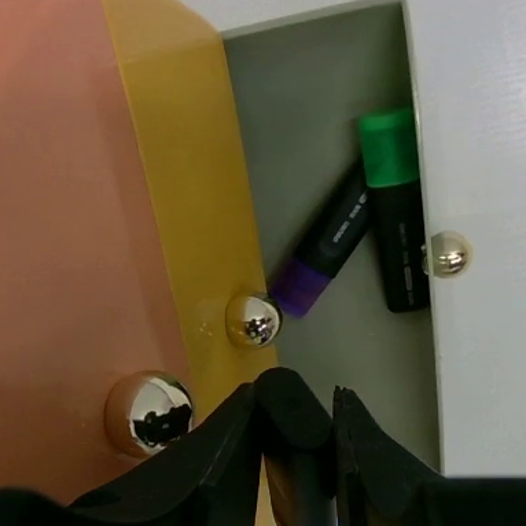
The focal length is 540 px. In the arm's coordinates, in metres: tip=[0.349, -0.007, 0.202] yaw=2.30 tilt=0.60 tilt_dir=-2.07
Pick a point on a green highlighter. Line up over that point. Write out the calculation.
Green highlighter: at (396, 206)
Spot straight below the gripper: (295, 397)
Offset right in the image: about 0.014 m
Offset up in the image: about 0.041 m
Image right, in the arm's axes = (cos(yaw), sin(yaw)) = (cos(2.30), sin(2.30)) = (-0.666, 0.746)
Image up, in the arm's axes = (-sin(yaw), cos(yaw)) = (-0.746, -0.666)
Move = offset right * image right + offset up * image up = 0.014 * (-0.666, 0.746) + 0.041 * (-0.746, -0.666) = (-0.040, -0.017) m
Target = tip + move = (0.349, -0.007) + (-0.040, -0.017) = (0.309, -0.024) m
Length of the move = sqrt((-0.040)^2 + (-0.017)^2) = 0.043 m
Lined up before the move (within 0.02 m)? 0.043 >= 0.02, so no
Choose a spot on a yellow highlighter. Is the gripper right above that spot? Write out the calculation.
Yellow highlighter: at (304, 510)
Spot straight below the gripper: (295, 397)
Offset right in the image: about 0.006 m
Offset up in the image: about -0.025 m
Image right, in the arm's axes = (cos(yaw), sin(yaw)) = (cos(2.30), sin(2.30)) = (-0.666, 0.746)
Image up, in the arm's axes = (-sin(yaw), cos(yaw)) = (-0.746, -0.666)
Move = offset right * image right + offset up * image up = 0.006 * (-0.666, 0.746) + (-0.025) * (-0.746, -0.666) = (0.015, 0.021) m
Target = tip + move = (0.349, -0.007) + (0.015, 0.021) = (0.364, 0.014) m
Length of the move = sqrt(0.015^2 + 0.021^2) = 0.026 m
Lined up (within 0.02 m)? 0.026 >= 0.02, so no
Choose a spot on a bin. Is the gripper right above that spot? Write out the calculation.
Bin: at (289, 111)
Spot straight below the gripper: (295, 397)
Offset right in the image: about -0.039 m
Offset up in the image: about 0.085 m
Image right, in the arm's axes = (cos(yaw), sin(yaw)) = (cos(2.30), sin(2.30)) = (-0.666, 0.746)
Image up, in the arm's axes = (-sin(yaw), cos(yaw)) = (-0.746, -0.666)
Move = offset right * image right + offset up * image up = -0.039 * (-0.666, 0.746) + 0.085 * (-0.746, -0.666) = (-0.037, -0.086) m
Target = tip + move = (0.349, -0.007) + (-0.037, -0.086) = (0.312, -0.093) m
Length of the move = sqrt((-0.037)^2 + (-0.086)^2) = 0.094 m
Lined up (within 0.02 m)? 0.094 >= 0.02, so no
